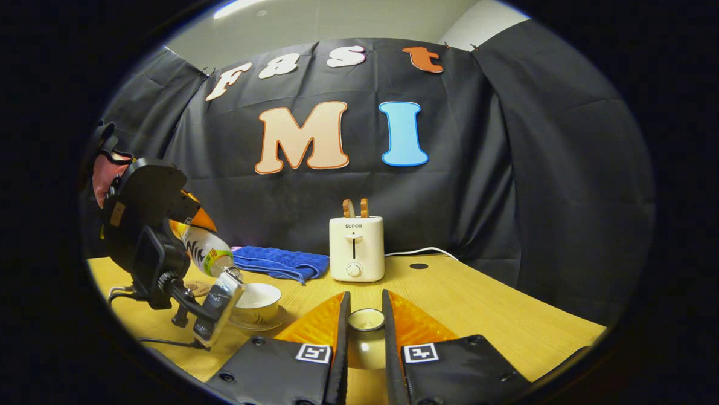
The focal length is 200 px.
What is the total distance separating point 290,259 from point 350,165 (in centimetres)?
43.6

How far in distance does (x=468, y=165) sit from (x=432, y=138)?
0.192m

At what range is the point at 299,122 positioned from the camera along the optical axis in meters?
0.723

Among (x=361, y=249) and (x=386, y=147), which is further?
(x=386, y=147)

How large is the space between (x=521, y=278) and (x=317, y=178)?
951 millimetres

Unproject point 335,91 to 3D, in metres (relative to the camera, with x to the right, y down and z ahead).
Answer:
(-0.109, -0.554, 0.717)

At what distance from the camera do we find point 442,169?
2.262 ft

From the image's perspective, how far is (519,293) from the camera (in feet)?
0.851

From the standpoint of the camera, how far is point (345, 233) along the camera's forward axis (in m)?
0.461

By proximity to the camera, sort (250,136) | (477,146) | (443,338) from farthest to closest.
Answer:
(250,136) → (477,146) → (443,338)

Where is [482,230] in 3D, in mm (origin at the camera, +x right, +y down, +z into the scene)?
(498, 124, 663)

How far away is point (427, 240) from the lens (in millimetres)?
708

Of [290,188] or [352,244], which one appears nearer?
[352,244]

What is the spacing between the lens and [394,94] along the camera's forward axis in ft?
2.320

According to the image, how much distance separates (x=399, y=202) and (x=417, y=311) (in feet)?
2.020

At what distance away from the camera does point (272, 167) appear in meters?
0.729

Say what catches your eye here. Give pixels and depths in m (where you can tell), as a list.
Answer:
- tilted bottle (206,251)
- white toaster (356,248): 0.454 m
- folded blue cloth (280,262): 0.528 m
- wooden table (495,313): 0.218 m
- teacup lid (366,320): 0.108 m

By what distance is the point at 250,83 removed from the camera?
76.4cm
